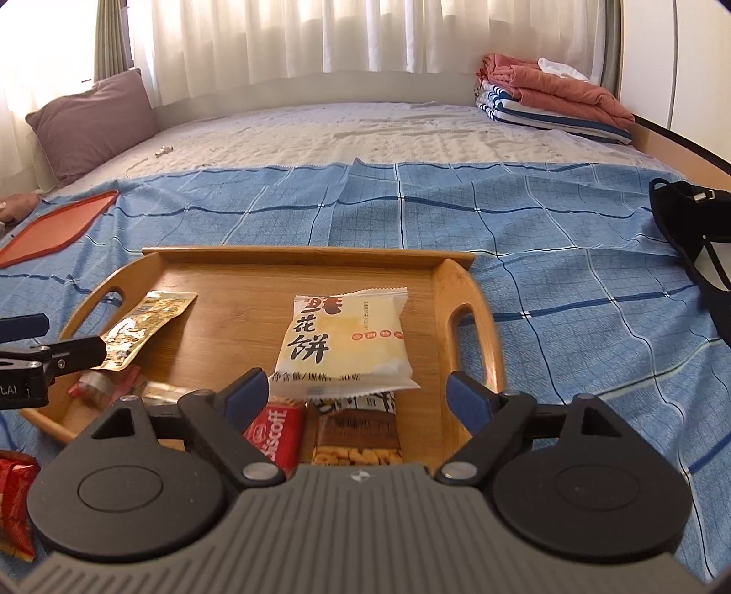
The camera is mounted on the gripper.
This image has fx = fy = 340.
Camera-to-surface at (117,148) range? 108.5 cm.
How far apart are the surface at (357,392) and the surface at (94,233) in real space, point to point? 54.9 cm.
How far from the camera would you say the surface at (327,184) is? 47.6 cm.
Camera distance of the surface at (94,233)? 45.0 cm.
